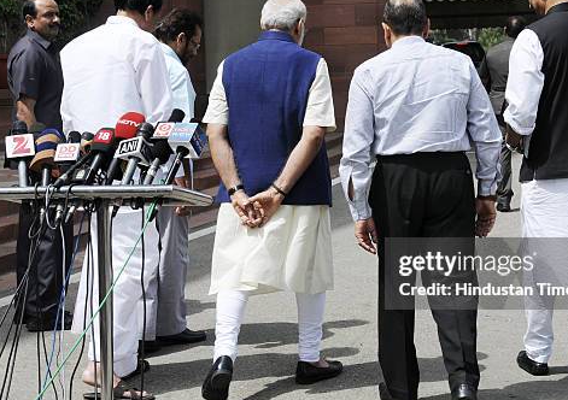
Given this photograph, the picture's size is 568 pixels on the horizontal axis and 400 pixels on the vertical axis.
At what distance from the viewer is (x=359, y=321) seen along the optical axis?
6.74 m

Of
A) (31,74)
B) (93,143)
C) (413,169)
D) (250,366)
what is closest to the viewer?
(93,143)

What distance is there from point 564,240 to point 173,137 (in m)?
2.42

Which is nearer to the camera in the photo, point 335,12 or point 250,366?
point 250,366

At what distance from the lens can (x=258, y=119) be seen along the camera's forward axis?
518 centimetres

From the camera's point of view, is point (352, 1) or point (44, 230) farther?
point (352, 1)

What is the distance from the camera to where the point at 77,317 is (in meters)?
5.31

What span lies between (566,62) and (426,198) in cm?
101

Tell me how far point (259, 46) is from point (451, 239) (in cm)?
131

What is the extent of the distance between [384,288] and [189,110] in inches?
68.2

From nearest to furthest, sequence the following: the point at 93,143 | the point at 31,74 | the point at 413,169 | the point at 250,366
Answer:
the point at 93,143, the point at 413,169, the point at 250,366, the point at 31,74

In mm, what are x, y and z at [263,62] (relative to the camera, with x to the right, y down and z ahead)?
(-97, -653, 5170)

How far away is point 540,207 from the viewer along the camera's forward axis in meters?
5.28

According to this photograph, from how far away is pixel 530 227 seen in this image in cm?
538

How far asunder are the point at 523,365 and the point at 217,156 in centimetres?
188

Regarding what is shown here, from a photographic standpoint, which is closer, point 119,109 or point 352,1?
point 119,109

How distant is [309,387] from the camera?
5.38m

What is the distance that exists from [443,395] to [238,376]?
1084mm

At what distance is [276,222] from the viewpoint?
17.0 ft

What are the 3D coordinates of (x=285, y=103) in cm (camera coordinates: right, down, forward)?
(1, -46, 515)

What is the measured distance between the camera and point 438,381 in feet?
17.7

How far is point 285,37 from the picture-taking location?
17.2ft

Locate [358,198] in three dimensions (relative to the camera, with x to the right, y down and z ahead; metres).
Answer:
(0.34, -0.01, 4.95)
